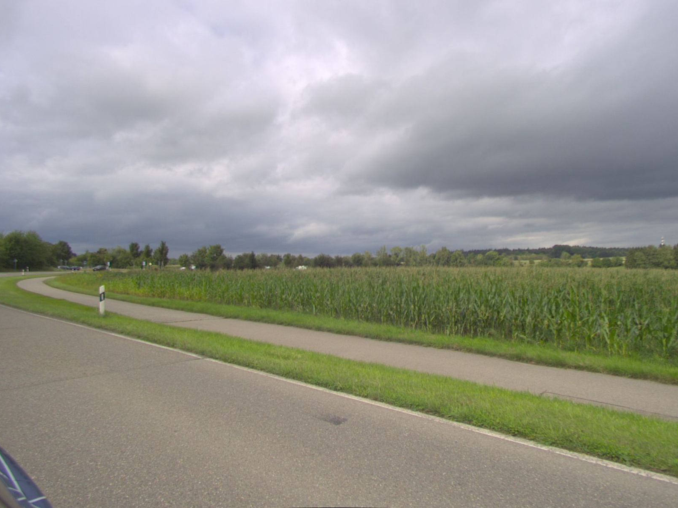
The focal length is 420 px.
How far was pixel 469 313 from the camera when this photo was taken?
1180 centimetres

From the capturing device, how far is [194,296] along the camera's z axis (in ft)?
70.7

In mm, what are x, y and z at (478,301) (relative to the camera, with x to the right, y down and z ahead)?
(4377, 1457, 13308)

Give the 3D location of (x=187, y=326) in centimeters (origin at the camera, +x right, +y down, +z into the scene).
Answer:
(-504, 236, 1411)

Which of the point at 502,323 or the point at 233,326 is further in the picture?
the point at 233,326

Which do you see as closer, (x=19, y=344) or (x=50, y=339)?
(x=19, y=344)

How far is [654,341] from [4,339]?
52.5ft

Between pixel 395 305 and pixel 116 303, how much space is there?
18.6m

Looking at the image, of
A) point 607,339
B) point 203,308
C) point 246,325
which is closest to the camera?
point 607,339

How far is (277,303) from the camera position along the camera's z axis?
19.6 metres

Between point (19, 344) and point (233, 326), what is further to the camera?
point (233, 326)

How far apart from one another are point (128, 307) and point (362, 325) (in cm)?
1456

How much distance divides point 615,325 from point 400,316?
254 inches

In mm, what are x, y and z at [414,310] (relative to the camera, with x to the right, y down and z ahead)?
(2304, 1669, 12947)

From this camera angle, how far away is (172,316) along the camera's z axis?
17.4m

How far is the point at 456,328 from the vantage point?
1360 cm

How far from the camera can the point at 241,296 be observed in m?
19.0

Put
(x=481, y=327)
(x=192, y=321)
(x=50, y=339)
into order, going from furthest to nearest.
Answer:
(x=192, y=321) → (x=481, y=327) → (x=50, y=339)

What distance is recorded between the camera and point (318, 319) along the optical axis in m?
14.7

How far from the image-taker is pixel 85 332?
33.3ft

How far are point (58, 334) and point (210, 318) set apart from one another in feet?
23.9

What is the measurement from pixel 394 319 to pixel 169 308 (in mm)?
11265

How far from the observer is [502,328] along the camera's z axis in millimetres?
12133
